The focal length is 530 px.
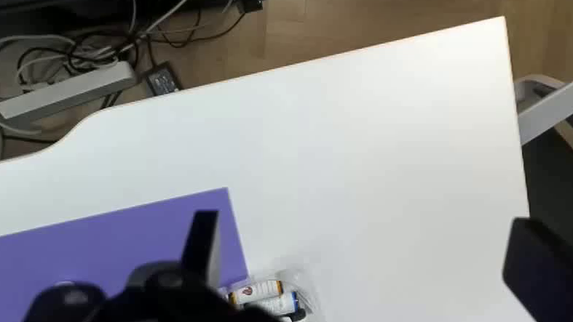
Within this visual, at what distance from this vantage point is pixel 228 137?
0.604 m

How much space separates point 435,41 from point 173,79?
2.856 ft

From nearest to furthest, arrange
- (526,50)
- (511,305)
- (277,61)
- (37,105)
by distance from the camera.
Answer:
(511,305) → (37,105) → (277,61) → (526,50)

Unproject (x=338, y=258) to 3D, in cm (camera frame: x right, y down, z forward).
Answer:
(6.2, 11.9, 65.1)

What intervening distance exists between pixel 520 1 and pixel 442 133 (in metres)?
1.137

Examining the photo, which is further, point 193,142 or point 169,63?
point 169,63

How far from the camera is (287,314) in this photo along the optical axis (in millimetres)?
623

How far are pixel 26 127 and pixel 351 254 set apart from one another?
3.070 feet

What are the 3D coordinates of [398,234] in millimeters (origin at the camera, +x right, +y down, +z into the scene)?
(137, 90, 658)

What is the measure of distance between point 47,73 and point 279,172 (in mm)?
861

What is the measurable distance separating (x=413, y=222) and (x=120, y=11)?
92.7 centimetres

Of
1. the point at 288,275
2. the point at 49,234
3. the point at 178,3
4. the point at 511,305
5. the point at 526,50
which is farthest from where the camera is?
the point at 526,50

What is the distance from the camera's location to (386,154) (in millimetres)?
638

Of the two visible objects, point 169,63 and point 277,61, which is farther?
point 277,61

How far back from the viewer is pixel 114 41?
4.217ft

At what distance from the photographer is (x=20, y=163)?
573 millimetres

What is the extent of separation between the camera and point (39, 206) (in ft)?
1.913

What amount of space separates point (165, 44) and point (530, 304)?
54.95 inches

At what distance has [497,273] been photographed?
68.9 centimetres

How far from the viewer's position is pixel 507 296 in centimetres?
69.7

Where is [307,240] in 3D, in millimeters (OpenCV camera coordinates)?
(25, 96, 641)

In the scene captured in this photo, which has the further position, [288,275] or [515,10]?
[515,10]

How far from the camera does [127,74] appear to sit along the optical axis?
1242 millimetres
